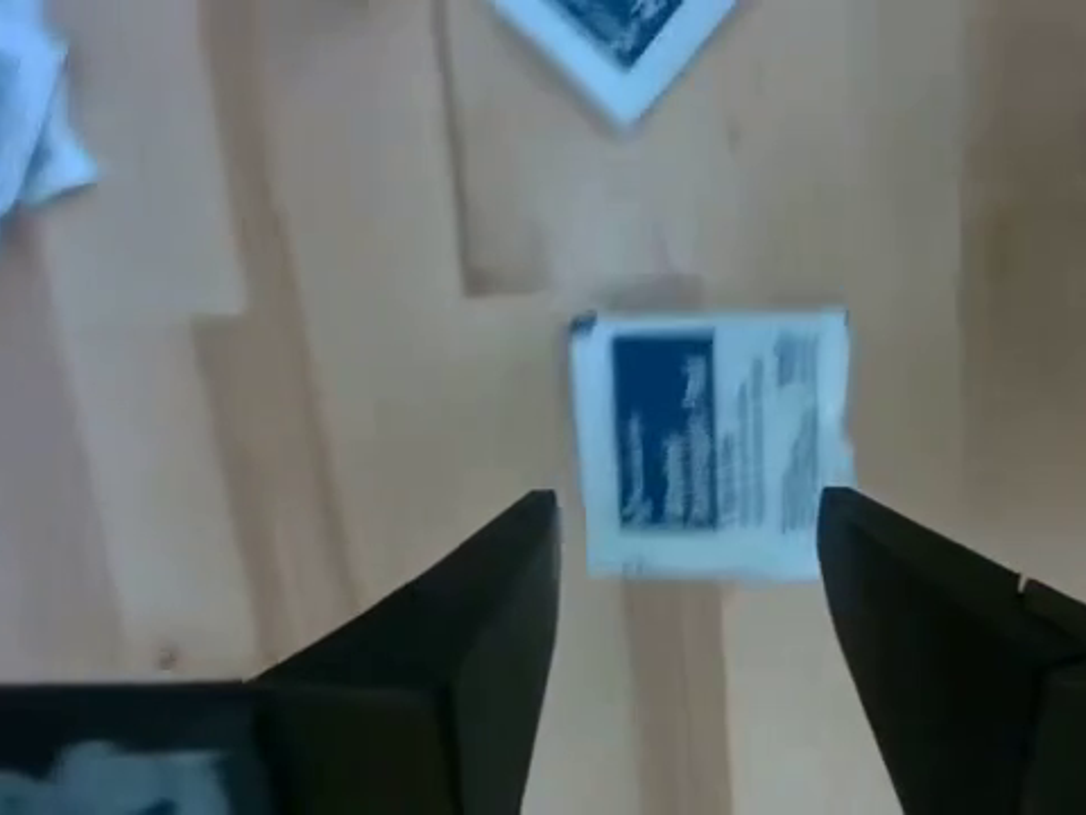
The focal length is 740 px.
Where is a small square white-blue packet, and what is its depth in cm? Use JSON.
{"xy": [713, 444], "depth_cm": 13.7}
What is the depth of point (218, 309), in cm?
14.4
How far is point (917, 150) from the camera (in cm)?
12.3
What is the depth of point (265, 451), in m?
0.149
